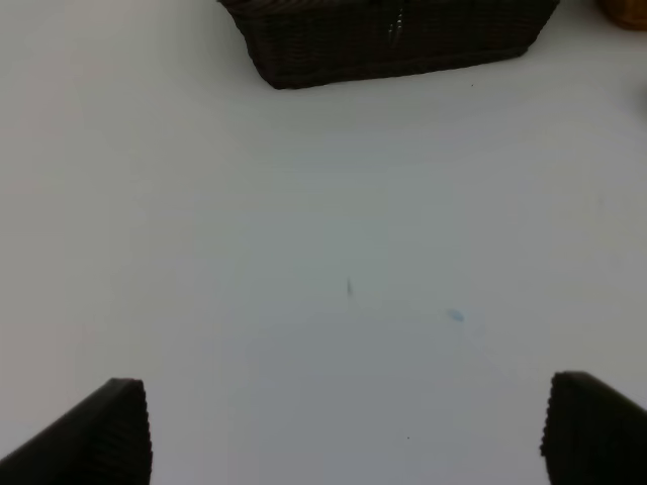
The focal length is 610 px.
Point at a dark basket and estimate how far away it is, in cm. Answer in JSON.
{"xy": [304, 42], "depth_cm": 48.1}
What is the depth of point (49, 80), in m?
0.539
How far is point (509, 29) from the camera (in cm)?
51.5
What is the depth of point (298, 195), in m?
0.463
